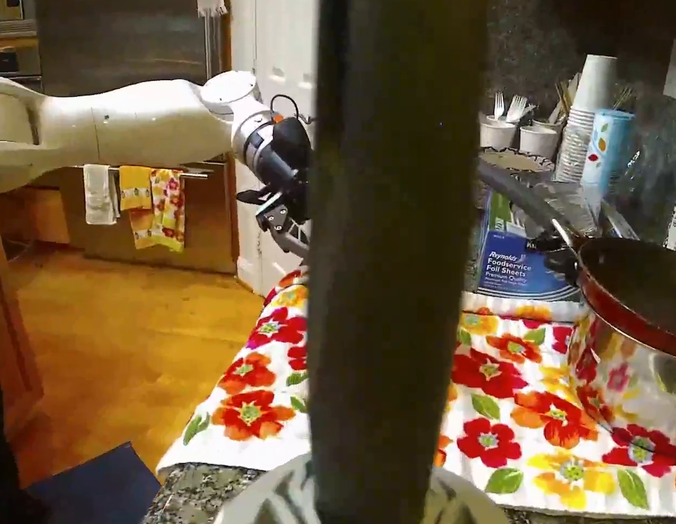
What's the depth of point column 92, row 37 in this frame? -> It's roughly 234.0 centimeters from the lens.
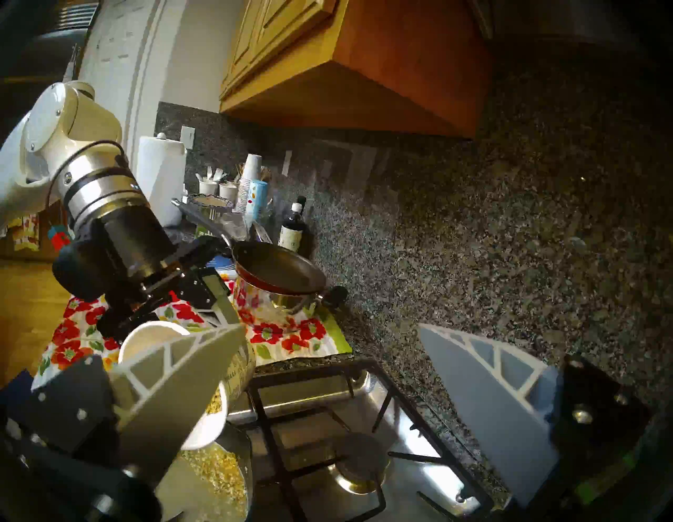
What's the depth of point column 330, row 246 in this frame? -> It's roughly 77.6 centimeters from the lens.
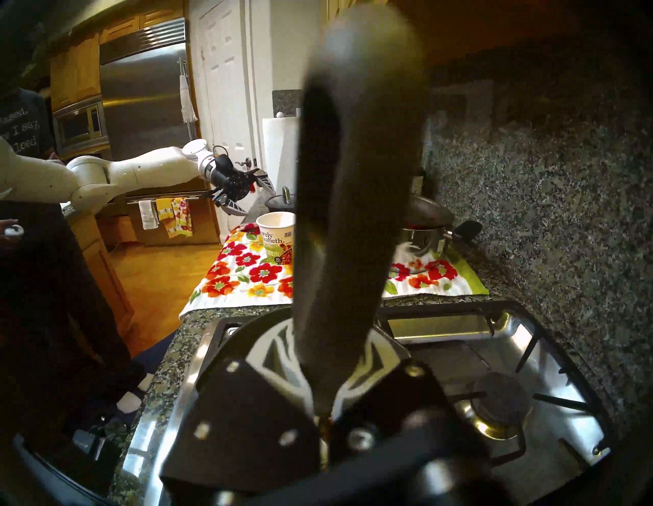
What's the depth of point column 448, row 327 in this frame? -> It's roughly 35.9 centimeters from the lens.
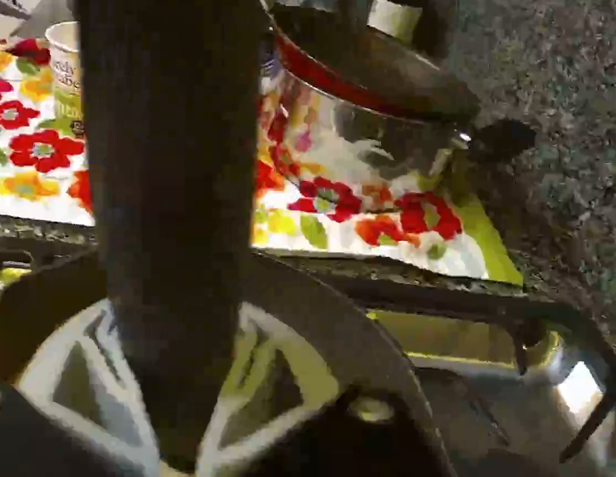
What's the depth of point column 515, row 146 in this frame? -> It's roughly 46.2 centimeters from the lens.
